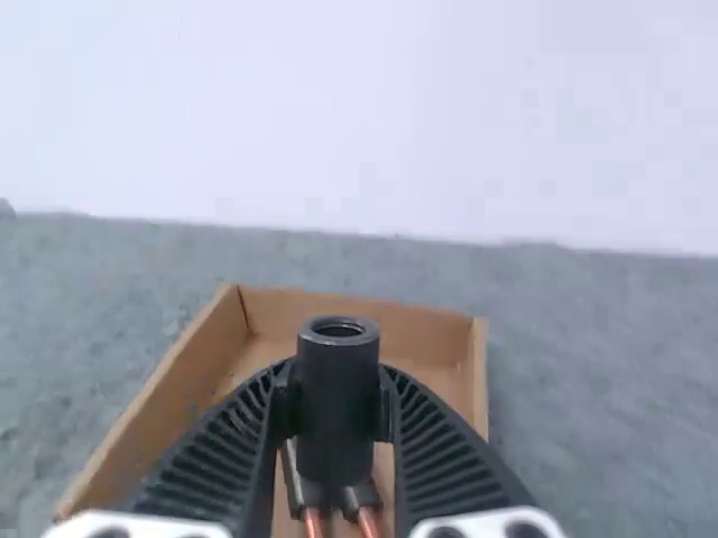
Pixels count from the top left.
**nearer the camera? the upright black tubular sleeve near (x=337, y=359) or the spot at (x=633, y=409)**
The upright black tubular sleeve near (x=337, y=359)

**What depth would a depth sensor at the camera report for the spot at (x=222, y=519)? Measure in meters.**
0.074 metres

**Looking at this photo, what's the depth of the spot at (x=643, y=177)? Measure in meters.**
0.398 metres

